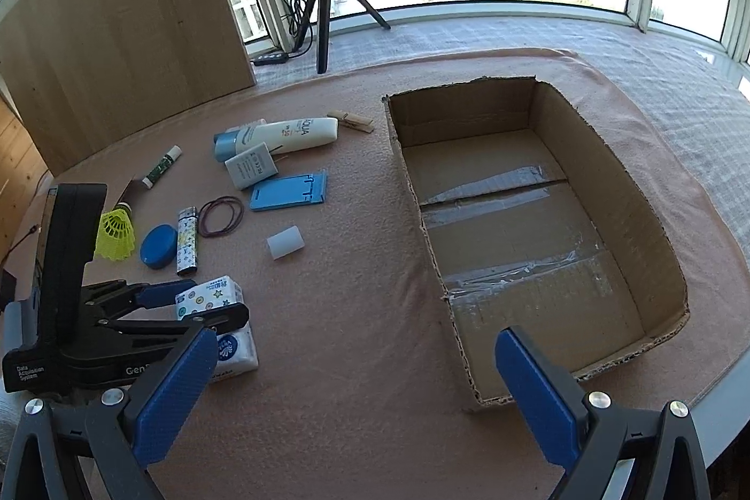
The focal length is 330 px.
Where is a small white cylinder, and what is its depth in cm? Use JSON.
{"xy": [284, 243], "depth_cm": 27.5}
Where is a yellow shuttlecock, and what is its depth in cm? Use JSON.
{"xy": [114, 240], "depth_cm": 31.6}
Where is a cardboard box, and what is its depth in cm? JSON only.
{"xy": [542, 235], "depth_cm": 24.1}
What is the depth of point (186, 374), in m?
0.08
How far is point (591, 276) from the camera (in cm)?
20.8
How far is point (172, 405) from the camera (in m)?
0.07
